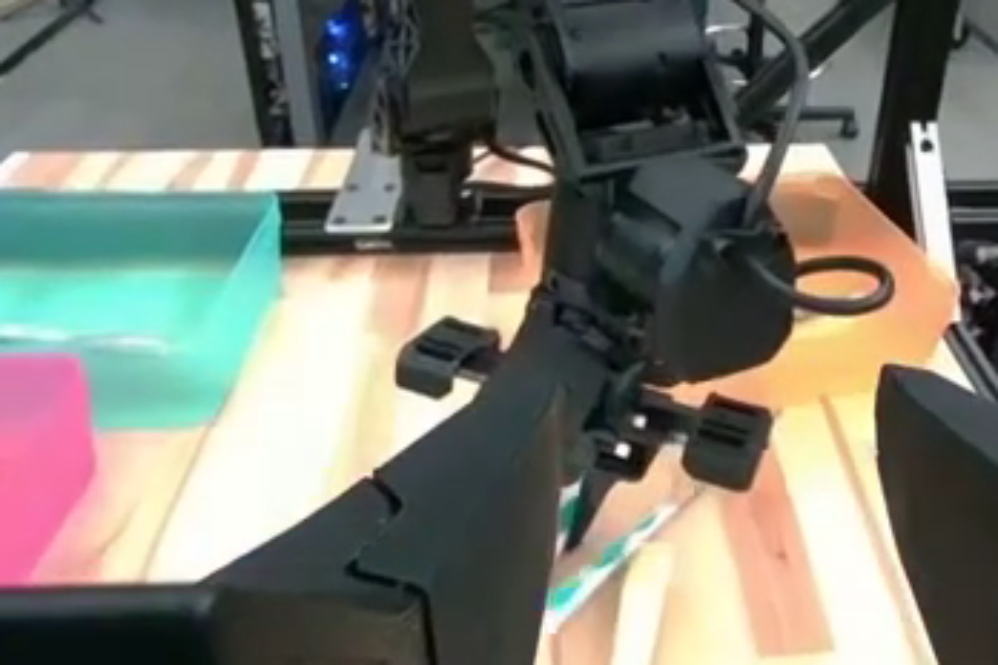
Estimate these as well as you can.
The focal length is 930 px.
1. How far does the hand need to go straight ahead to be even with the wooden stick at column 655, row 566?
12 inches
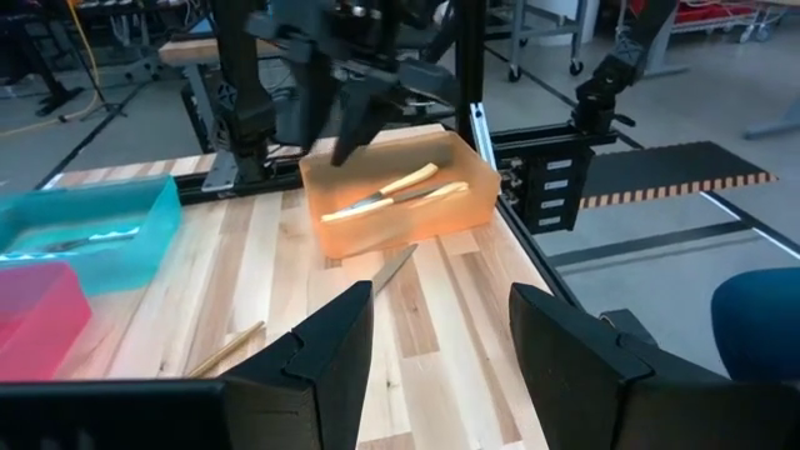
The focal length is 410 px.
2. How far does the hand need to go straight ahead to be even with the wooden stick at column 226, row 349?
10 inches
